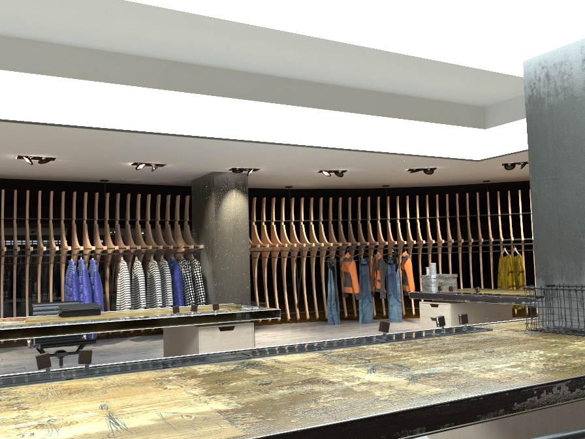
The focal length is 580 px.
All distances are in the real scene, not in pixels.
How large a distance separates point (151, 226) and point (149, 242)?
7.24 meters

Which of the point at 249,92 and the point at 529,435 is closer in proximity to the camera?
the point at 529,435

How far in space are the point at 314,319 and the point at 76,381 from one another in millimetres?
10032

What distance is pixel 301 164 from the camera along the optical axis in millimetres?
9323

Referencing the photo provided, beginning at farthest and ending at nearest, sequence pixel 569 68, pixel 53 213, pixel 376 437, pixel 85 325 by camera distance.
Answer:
1. pixel 53 213
2. pixel 85 325
3. pixel 569 68
4. pixel 376 437

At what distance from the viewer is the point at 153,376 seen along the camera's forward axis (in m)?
2.44

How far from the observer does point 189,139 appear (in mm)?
7249

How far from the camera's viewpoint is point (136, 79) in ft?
14.0

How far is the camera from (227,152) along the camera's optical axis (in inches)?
322

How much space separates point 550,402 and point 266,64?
331 cm

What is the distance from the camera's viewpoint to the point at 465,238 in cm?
2271

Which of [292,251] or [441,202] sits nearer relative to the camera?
[292,251]

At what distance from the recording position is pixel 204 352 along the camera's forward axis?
541 centimetres

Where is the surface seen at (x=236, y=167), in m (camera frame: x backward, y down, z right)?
(-9.47, -0.85, -0.91)

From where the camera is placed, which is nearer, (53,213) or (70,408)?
(70,408)

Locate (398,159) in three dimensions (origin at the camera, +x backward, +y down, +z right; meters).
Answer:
(-9.10, -0.95, 1.67)

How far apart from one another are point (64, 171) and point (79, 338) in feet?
13.3

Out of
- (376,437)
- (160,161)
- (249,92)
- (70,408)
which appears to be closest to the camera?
(376,437)

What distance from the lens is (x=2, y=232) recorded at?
9.28 meters

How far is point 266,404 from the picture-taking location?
1.91 m

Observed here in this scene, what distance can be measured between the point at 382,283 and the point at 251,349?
801cm

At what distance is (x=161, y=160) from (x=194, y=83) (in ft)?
14.1

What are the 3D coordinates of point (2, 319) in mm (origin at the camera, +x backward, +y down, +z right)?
(-5120, 886, -2561)
